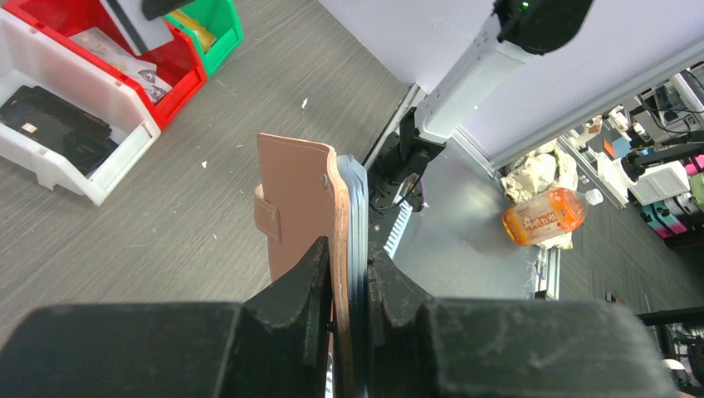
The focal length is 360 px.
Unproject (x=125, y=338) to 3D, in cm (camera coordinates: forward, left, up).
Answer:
(3.2, 2.0, -1.2)

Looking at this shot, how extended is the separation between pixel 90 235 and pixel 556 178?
38.32 inches

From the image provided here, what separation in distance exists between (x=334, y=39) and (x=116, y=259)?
0.61 metres

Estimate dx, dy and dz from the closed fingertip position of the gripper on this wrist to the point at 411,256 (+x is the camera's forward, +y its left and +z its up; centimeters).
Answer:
(50.1, -11.1, -8.2)

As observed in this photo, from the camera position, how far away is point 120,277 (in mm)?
393

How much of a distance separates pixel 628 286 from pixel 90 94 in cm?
403.2

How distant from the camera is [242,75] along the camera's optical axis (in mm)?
602

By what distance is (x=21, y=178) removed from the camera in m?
0.38

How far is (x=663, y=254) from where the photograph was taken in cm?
402.7

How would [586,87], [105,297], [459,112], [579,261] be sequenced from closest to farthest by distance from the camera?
[105,297], [459,112], [586,87], [579,261]

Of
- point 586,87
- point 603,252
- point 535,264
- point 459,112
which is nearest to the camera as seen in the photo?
point 459,112

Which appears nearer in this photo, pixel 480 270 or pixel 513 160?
pixel 480 270

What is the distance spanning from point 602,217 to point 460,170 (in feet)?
11.23

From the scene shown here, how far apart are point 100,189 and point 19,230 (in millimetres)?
83

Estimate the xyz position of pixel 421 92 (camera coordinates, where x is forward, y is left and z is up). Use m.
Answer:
(0.889, -0.173, 0.271)

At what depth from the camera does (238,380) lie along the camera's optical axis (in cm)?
3.8

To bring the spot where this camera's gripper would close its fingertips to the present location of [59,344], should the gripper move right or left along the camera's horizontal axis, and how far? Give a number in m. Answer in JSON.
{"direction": "left", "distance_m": 0.024}

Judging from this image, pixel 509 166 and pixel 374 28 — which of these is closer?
pixel 374 28

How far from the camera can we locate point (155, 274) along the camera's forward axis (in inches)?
16.30

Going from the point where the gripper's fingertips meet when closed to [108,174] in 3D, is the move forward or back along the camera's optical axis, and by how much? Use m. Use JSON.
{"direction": "forward", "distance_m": 0.242}

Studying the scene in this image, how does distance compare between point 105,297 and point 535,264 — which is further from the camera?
point 535,264

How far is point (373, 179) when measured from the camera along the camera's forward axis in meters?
0.67

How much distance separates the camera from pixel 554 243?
890 mm

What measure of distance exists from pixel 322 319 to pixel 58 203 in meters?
0.43

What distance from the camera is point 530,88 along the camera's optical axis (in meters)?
0.78

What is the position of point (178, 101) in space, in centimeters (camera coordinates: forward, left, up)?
(47.9, 23.3, 13.4)

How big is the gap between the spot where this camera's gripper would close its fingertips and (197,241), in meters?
0.36
